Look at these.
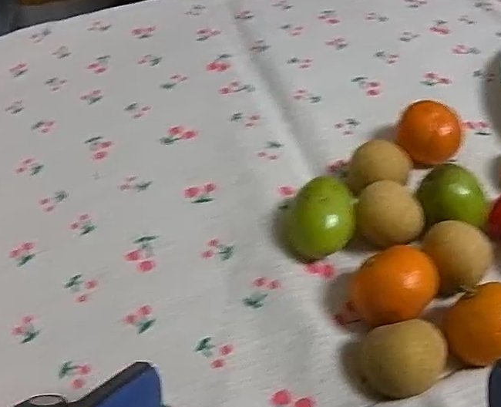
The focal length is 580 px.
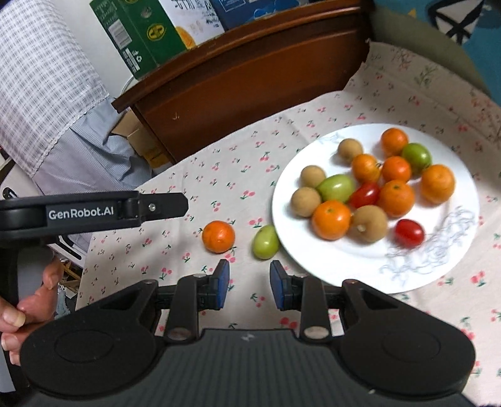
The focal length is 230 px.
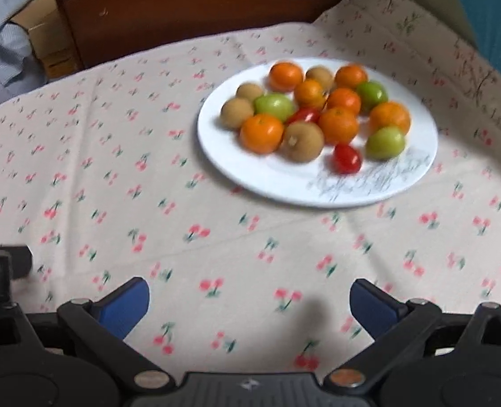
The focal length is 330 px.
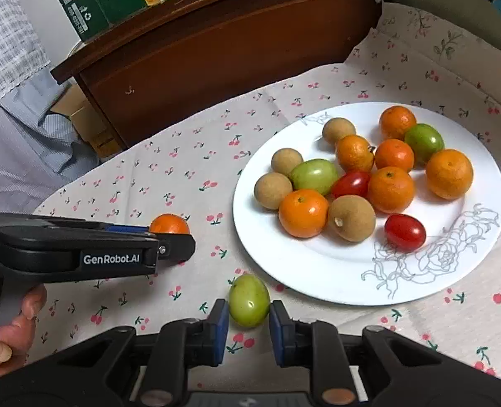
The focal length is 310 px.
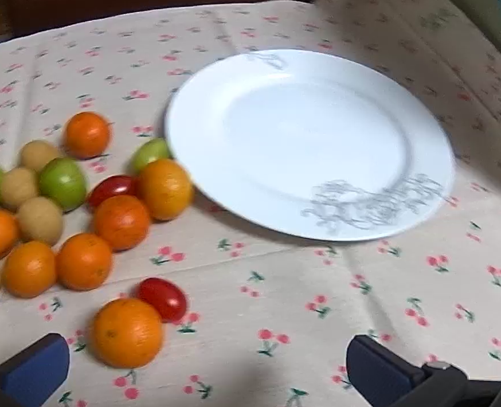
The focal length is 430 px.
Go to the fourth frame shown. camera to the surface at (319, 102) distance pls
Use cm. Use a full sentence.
From the look of it, the surface at (319, 102) is 33.3 cm from the camera.

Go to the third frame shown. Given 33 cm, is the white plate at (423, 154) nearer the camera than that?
yes

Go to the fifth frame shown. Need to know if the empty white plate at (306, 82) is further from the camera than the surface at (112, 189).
yes

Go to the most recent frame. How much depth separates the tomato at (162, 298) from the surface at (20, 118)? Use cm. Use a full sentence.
Relative to the camera, the surface at (20, 118) is deeper than the tomato at (162, 298) by 10.9 cm.

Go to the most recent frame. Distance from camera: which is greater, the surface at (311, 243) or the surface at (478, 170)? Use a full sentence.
Depth comparison of the surface at (311, 243) and the surface at (478, 170): the farther is the surface at (478, 170).

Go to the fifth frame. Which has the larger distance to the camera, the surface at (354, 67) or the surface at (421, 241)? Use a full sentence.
Between the surface at (354, 67) and the surface at (421, 241), the one lying at greater depth is the surface at (354, 67).

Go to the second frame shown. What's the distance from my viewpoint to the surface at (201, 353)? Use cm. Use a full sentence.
The distance from the camera to the surface at (201, 353) is 4.9 cm.

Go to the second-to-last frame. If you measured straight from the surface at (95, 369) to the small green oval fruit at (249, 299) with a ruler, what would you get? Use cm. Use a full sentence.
The distance separating the surface at (95, 369) and the small green oval fruit at (249, 299) is roughly 9.1 cm.

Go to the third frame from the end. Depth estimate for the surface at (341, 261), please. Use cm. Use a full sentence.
The distance between the lens and the surface at (341, 261) is 19.5 cm.

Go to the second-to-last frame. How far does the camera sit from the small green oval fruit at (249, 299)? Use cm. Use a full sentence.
From where the picture was taken, the small green oval fruit at (249, 299) is about 14.2 cm away.

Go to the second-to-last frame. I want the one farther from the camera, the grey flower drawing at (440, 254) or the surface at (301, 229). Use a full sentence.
Comparing how far the grey flower drawing at (440, 254) and the surface at (301, 229) are from the camera, the farther is the surface at (301, 229).

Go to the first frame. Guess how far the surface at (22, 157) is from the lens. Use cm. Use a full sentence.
The z-distance from the camera to the surface at (22, 157) is 29.1 cm.

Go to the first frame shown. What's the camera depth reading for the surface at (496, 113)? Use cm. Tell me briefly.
The depth of the surface at (496, 113) is 30.6 cm.

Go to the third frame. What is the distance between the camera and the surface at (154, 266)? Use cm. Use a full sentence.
From the lens, the surface at (154, 266) is about 20.5 cm away.

